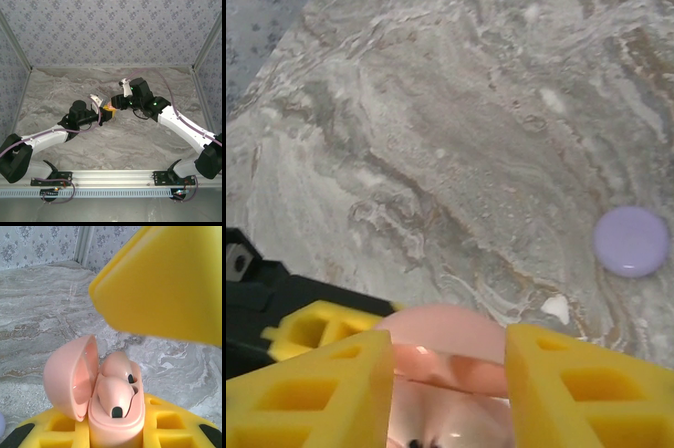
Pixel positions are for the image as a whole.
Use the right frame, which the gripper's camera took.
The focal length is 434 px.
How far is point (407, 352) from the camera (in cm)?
11.5
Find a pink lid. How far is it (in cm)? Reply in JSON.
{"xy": [442, 332], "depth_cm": 11.1}
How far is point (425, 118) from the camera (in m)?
0.442
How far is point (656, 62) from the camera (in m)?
0.354
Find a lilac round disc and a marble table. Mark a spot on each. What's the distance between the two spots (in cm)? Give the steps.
Lilac round disc: at (631, 241), depth: about 29.0 cm
Marble table: at (453, 116), depth: about 42.8 cm
Difference across the image: about 15.7 cm
Depth difference = 42.8 - 29.0 = 13.8 cm
Distance = sqrt(difference across the image^2 + depth difference^2) = sqrt(15.7^2 + 13.8^2) = 20.9 cm
